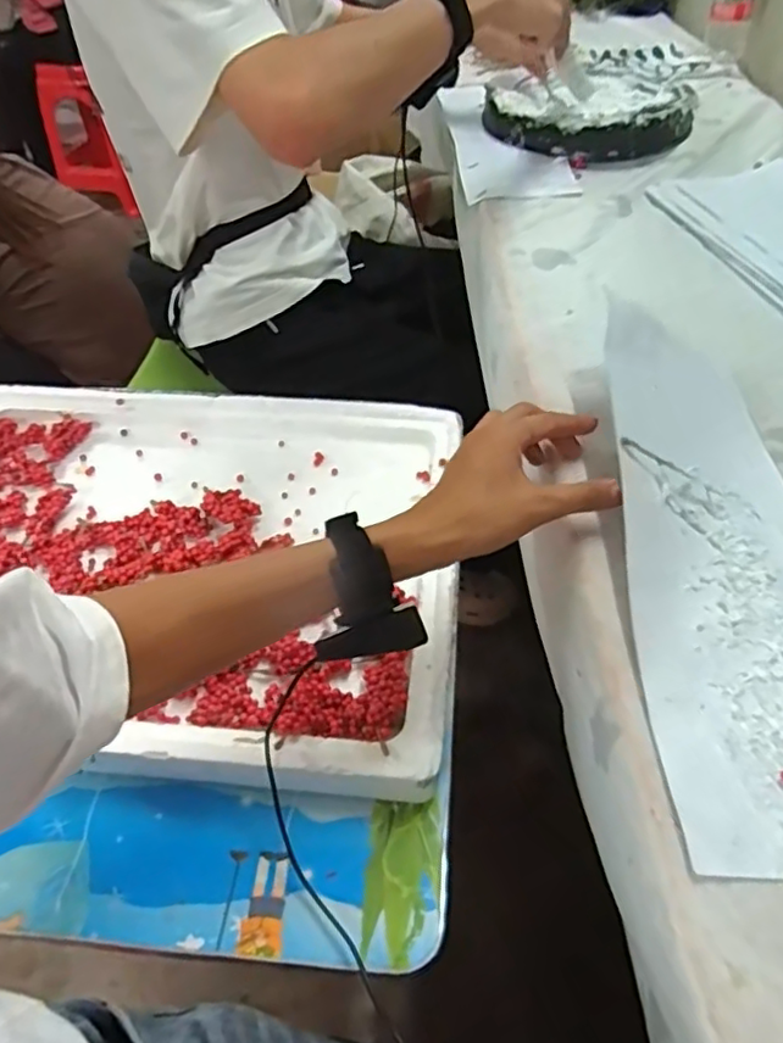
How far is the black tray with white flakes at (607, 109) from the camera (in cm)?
95.5
